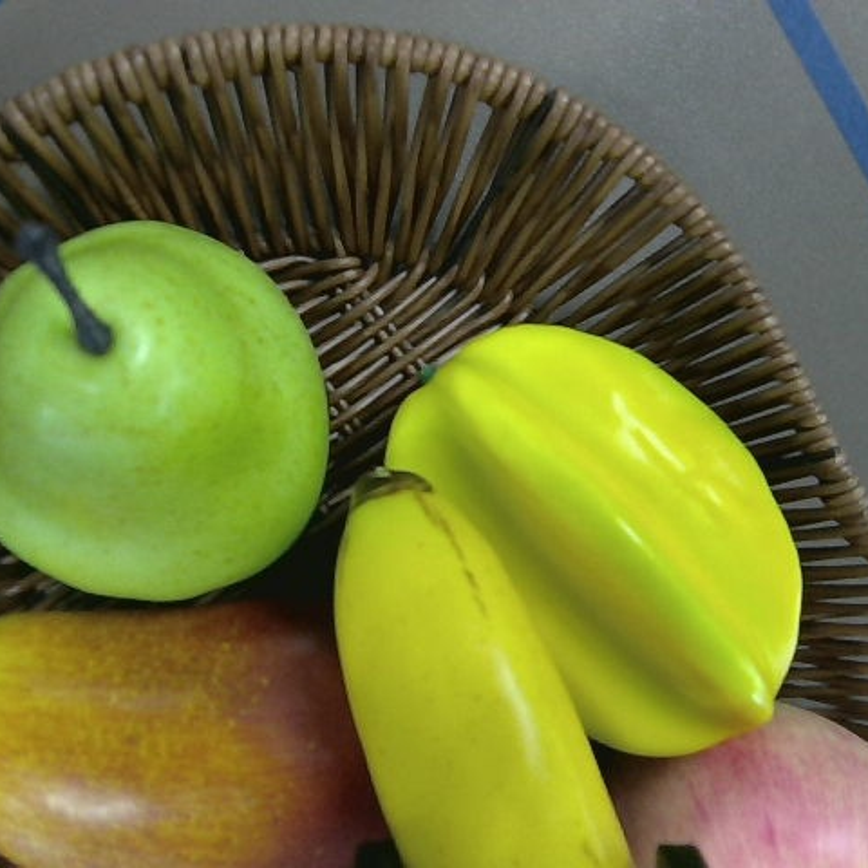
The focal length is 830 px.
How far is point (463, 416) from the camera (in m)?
0.160
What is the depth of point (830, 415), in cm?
24.0
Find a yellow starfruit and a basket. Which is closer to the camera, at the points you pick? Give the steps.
Yellow starfruit: at (632, 519), depth: about 15.1 cm
Basket: at (431, 198), depth: about 19.7 cm
Depths: 15.1 < 19.7
Answer: yellow starfruit
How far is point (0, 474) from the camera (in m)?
0.141
